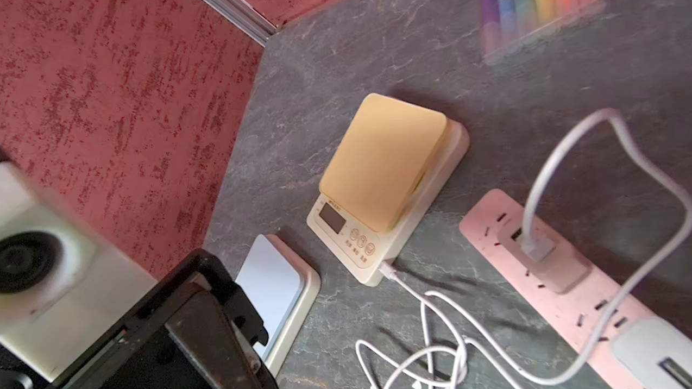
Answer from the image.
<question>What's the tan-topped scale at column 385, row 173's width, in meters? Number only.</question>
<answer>0.175</answer>
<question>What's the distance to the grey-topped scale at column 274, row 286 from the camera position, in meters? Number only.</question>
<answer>0.468</answer>
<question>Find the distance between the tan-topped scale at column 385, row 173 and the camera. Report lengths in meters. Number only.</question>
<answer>0.382</answer>
